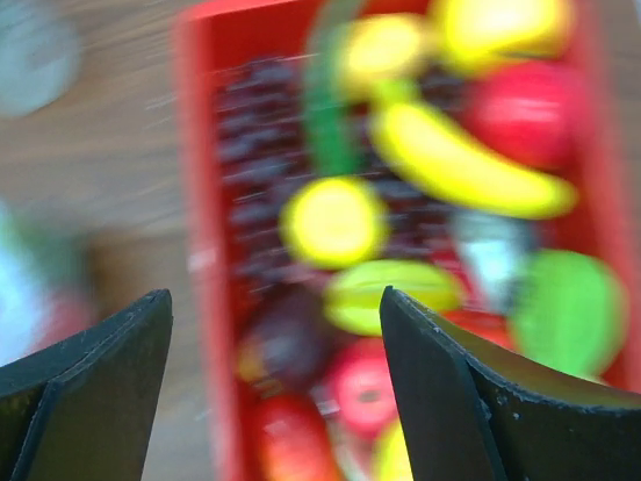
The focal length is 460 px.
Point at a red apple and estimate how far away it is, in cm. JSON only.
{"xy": [360, 387], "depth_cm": 31.5}
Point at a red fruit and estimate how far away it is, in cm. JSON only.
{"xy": [299, 464], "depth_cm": 33.3}
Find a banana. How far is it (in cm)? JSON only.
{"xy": [423, 144], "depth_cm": 29.0}
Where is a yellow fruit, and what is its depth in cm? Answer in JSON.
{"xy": [495, 11], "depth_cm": 30.9}
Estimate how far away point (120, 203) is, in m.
0.426
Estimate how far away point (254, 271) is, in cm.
37.6
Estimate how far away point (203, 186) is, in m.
0.336
